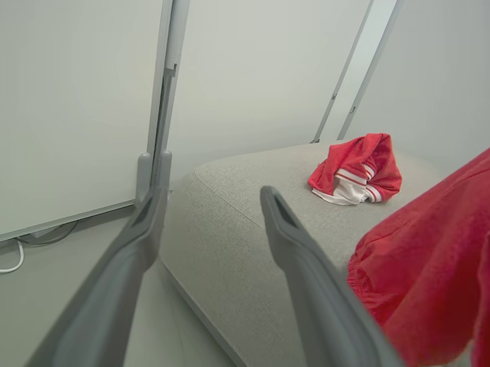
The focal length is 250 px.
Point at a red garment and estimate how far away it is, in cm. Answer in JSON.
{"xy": [357, 176], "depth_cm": 41.4}
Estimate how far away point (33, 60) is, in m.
0.462
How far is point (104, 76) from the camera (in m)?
0.566
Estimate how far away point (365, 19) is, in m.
1.182
